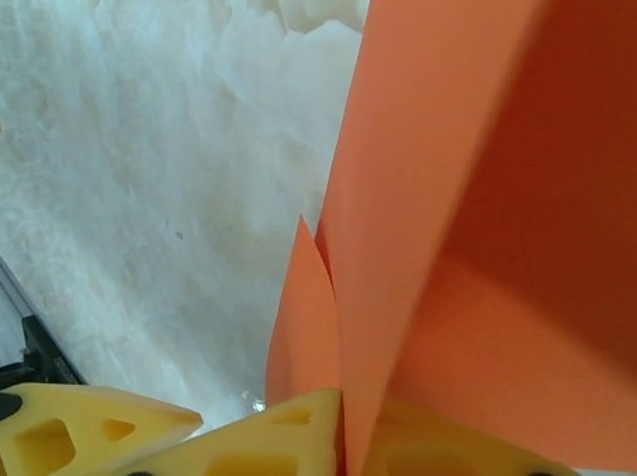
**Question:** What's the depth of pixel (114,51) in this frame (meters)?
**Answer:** 0.229

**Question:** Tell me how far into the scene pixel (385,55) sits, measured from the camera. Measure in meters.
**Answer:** 0.111

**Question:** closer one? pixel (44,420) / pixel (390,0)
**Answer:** pixel (390,0)

